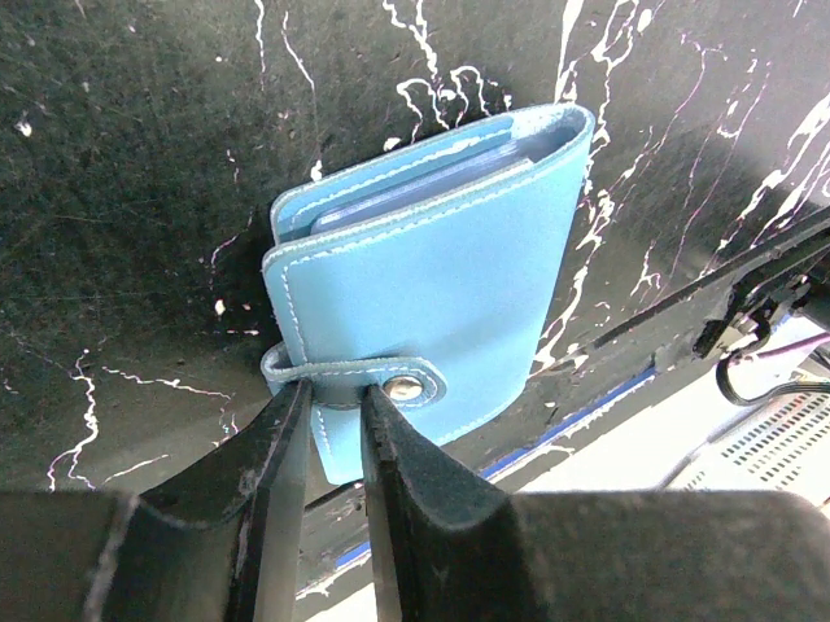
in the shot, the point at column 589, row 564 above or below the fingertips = below
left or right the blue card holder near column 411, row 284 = right
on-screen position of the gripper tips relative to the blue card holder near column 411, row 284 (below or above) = below
